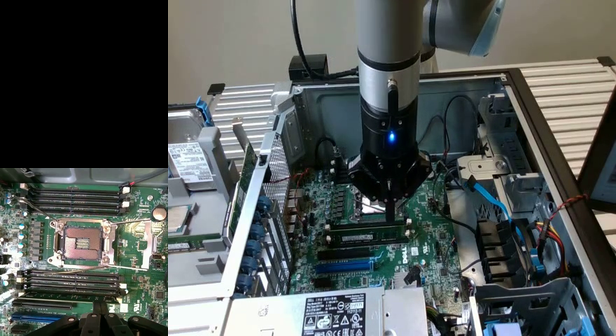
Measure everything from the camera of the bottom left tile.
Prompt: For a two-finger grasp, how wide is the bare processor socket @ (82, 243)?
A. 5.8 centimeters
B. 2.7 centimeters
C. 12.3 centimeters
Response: A.

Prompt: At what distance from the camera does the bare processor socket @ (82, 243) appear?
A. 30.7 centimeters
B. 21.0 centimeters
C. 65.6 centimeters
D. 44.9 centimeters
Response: B.

